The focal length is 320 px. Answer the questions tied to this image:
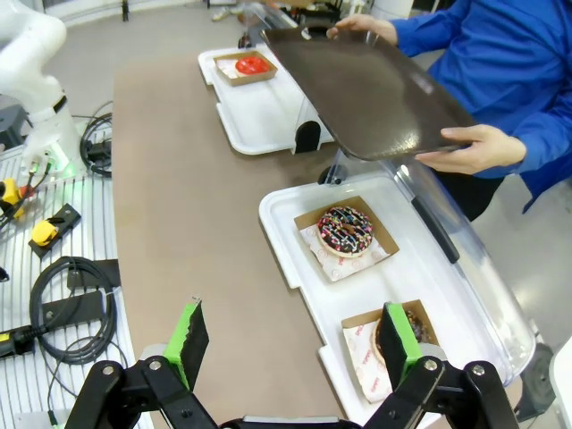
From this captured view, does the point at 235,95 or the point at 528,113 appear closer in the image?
the point at 528,113

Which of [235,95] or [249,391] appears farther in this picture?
[235,95]

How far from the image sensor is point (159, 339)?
0.429 meters

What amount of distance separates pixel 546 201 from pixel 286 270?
2.809m

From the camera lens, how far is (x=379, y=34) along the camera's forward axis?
630mm

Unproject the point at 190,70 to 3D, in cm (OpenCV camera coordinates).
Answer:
(-27.1, -42.7, 82.3)

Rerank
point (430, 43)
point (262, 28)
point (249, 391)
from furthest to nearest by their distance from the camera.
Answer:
point (262, 28)
point (430, 43)
point (249, 391)

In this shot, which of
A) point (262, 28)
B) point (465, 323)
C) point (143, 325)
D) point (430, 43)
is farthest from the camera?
point (262, 28)

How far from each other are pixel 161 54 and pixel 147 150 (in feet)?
7.853

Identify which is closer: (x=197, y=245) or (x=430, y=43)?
(x=197, y=245)

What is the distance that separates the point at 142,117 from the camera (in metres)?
0.690

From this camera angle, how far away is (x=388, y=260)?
0.544 m

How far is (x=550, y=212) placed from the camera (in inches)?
82.36

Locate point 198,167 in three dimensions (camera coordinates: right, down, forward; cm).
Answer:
(-17.4, -10.6, 62.1)

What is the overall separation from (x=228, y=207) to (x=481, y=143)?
0.430 meters

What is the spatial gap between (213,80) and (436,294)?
0.709m

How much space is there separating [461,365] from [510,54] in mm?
606

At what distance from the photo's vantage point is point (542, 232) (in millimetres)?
1933

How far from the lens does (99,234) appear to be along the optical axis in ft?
2.190

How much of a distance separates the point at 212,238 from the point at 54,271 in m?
0.397

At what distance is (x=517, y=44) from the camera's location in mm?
461

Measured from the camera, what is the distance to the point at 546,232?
1943mm

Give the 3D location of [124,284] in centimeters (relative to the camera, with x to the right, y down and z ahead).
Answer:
(-25.8, 10.1, 46.6)
